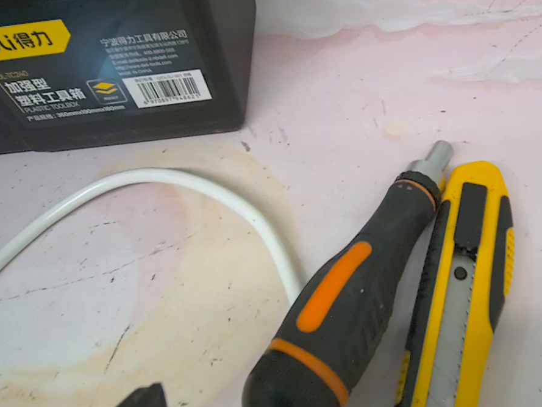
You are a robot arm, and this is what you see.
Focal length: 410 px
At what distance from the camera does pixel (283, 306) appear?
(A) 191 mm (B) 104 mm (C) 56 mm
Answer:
(A)
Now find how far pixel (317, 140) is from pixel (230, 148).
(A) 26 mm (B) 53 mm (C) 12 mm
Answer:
(B)
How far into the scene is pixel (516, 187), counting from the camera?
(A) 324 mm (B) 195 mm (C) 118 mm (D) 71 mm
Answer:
(B)
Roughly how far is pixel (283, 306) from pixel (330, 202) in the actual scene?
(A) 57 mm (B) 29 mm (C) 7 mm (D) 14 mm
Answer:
(A)
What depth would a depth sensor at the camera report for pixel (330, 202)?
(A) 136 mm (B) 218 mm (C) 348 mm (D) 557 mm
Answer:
(B)
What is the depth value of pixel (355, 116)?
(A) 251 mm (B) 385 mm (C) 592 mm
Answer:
(A)
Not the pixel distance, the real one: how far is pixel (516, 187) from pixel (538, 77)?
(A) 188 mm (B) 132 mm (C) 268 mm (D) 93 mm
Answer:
(D)
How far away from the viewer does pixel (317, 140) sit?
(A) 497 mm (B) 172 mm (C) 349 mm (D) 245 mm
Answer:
(D)
